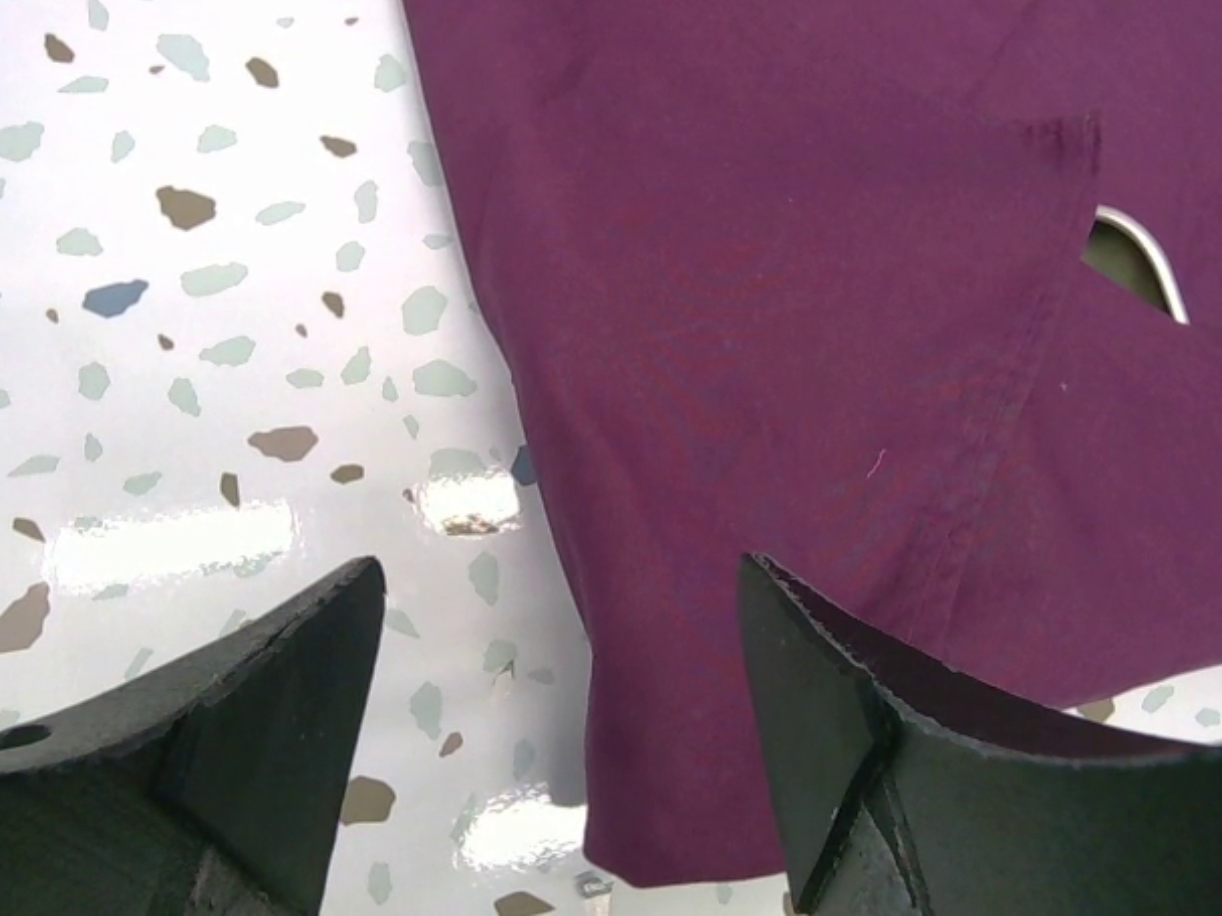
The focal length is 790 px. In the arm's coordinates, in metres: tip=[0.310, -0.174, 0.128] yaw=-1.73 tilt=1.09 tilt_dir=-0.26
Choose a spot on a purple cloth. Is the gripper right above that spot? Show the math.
Purple cloth: at (778, 192)
Spot straight below the gripper: (509, 595)
Gap right in the image: about 0.084 m
Gap up in the image: about 0.133 m
Image right, in the arm's axes = (cos(yaw), sin(yaw)) = (cos(-1.73), sin(-1.73)) = (-0.159, -0.987)
Image up, in the arm's axes = (-sin(yaw), cos(yaw)) = (0.987, -0.159)
Move = gap right * image right + gap up * image up = 0.084 * (-0.159, -0.987) + 0.133 * (0.987, -0.159) = (0.118, -0.104) m
Goal = tip + move = (0.310, -0.174) + (0.118, -0.104) = (0.428, -0.278) m
Length of the move = sqrt(0.118^2 + (-0.104)^2) = 0.157 m
Lined up (within 0.02 m)? 0.157 >= 0.02, so no
